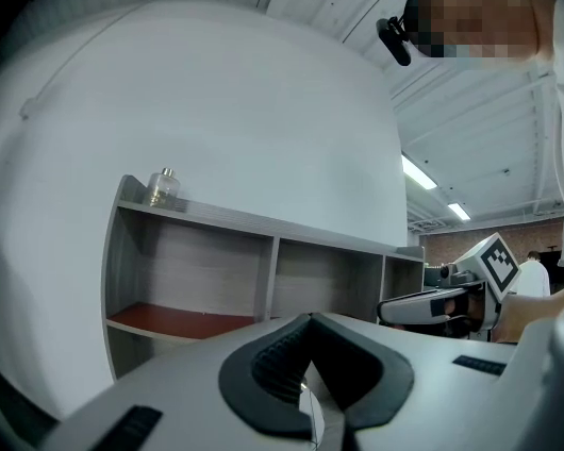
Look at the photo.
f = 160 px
> Does the camera see point 334,146 at a greater distance than point 179,305?
Yes
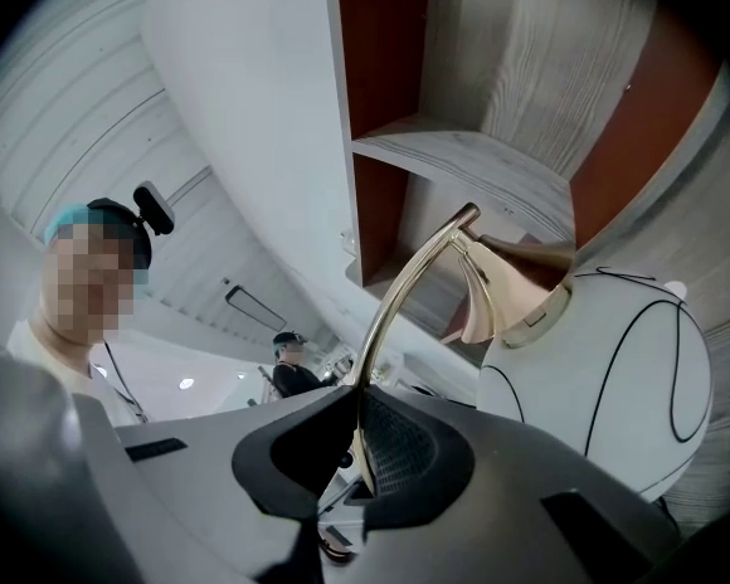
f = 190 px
> Does the camera see point 439,210 at a greater distance than point 229,237?
No
